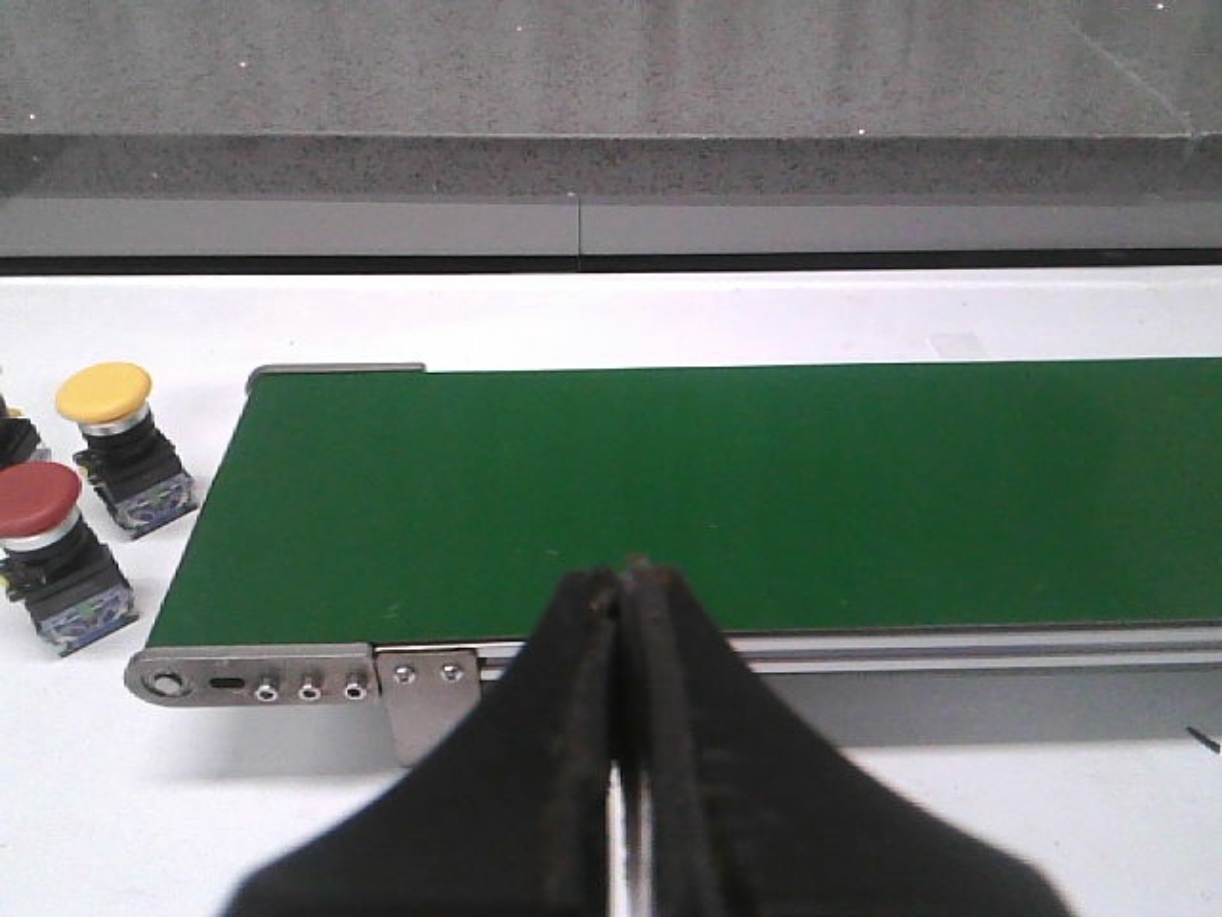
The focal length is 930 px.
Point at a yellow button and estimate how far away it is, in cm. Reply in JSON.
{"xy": [104, 392], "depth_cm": 40.2}
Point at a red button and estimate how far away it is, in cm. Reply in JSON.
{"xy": [41, 491], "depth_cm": 35.7}
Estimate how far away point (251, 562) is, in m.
0.339
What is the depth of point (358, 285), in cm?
60.7
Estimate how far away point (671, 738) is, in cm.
8.0
